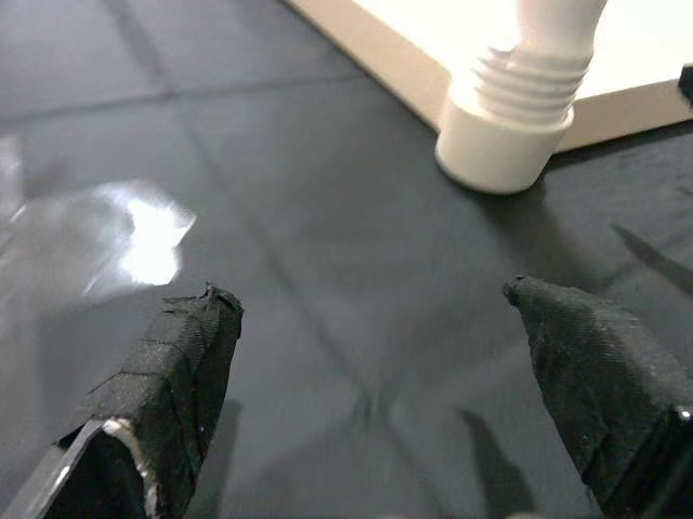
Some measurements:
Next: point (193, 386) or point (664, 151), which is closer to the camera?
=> point (193, 386)
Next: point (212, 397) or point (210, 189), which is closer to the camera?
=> point (212, 397)
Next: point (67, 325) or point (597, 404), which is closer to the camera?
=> point (597, 404)
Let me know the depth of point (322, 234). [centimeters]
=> ~19.0 centimetres
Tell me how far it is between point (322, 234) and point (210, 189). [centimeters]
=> ~5.7 centimetres
